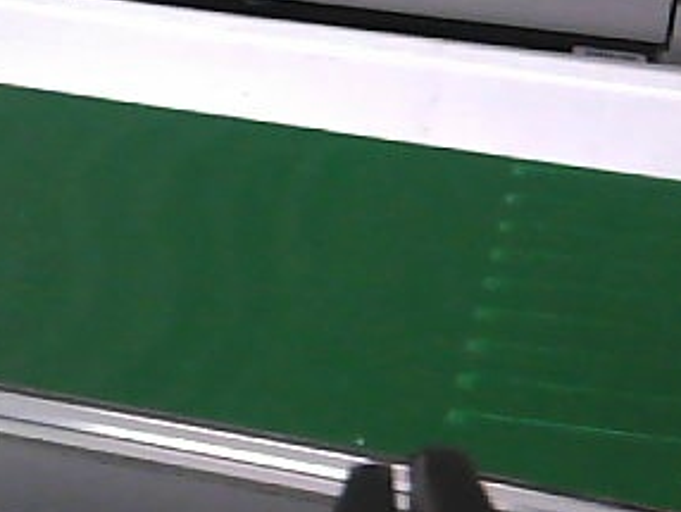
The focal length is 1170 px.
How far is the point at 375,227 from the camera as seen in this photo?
40.9 centimetres

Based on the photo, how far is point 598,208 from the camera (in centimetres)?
41.2

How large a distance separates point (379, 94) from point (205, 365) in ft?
0.86

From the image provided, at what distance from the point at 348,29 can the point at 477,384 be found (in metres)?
0.33

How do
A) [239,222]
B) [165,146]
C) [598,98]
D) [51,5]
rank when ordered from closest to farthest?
[239,222]
[165,146]
[598,98]
[51,5]

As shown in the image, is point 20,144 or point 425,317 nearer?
point 425,317

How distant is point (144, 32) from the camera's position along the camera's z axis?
64.5cm

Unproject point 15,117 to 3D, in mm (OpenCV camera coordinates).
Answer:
(-127, -54, 465)

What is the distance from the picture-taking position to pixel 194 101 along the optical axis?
597 millimetres

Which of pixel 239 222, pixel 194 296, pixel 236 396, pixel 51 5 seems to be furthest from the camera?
pixel 51 5

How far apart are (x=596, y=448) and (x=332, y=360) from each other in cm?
8.5

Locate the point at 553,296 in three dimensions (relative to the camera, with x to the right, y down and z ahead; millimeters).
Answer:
(70, 13, 382)

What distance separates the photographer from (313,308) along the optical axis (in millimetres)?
382

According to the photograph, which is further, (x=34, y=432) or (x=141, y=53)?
(x=141, y=53)

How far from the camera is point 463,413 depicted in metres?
0.35

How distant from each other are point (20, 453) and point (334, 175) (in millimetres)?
145

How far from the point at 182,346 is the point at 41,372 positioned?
0.141 ft

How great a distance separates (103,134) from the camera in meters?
0.45

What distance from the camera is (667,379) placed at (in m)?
0.35

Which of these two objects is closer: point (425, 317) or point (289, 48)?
point (425, 317)

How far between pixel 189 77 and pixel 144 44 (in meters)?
0.04

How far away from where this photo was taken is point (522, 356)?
0.36 metres

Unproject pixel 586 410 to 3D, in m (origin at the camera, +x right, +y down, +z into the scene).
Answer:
(0.073, 0.046, 0.347)
